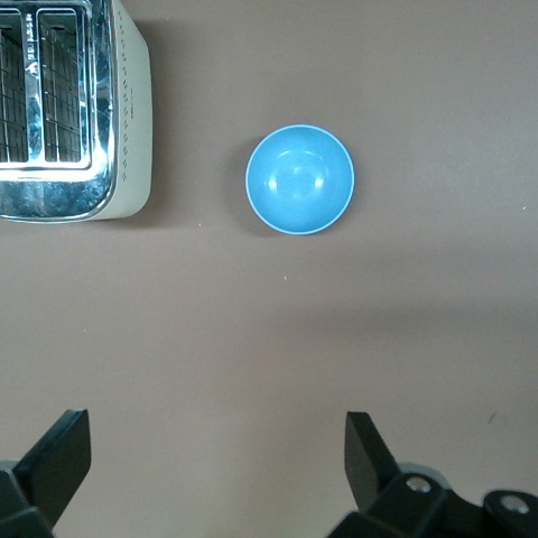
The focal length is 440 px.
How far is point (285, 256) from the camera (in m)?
0.608
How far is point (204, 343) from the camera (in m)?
0.625
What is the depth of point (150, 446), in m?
0.649
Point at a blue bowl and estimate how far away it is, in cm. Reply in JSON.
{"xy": [299, 173], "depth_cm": 57.3}
